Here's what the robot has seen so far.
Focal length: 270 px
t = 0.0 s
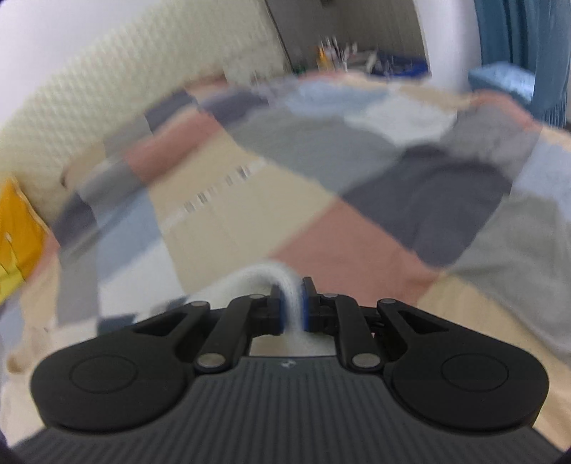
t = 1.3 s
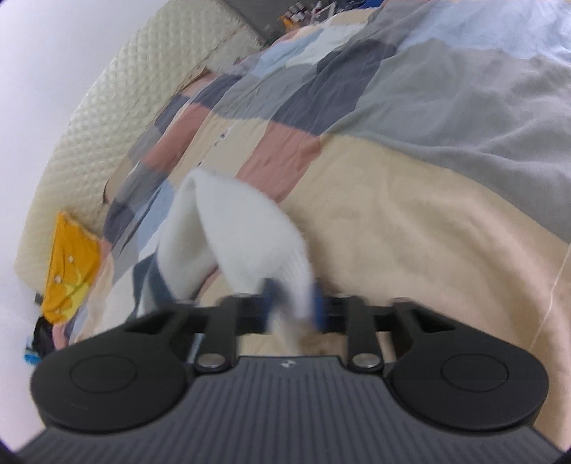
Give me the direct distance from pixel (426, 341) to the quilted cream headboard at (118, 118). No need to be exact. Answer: About 115cm.
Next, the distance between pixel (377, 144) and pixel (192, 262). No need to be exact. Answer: About 20cm.
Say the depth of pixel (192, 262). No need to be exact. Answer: About 24cm.
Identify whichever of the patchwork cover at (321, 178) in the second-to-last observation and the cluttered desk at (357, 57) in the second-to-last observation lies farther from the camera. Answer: The cluttered desk.
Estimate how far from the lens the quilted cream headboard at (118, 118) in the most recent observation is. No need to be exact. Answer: About 83cm.
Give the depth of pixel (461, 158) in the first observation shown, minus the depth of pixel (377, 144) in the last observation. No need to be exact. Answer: 6cm.
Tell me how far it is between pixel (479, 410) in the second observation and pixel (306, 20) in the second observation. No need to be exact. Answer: About 127cm.
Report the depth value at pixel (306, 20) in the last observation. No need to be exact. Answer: About 90cm.
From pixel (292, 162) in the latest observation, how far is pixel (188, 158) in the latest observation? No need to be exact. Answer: About 44cm.
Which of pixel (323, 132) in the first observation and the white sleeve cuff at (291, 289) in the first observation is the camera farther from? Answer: Pixel (323, 132) in the first observation.
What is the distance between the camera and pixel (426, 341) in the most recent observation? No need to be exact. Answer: About 6cm.
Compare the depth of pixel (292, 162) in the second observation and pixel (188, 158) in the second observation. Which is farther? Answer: Pixel (188, 158) in the second observation.
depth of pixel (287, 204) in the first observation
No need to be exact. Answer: About 35cm.
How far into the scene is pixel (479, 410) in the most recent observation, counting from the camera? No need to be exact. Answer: About 3cm.
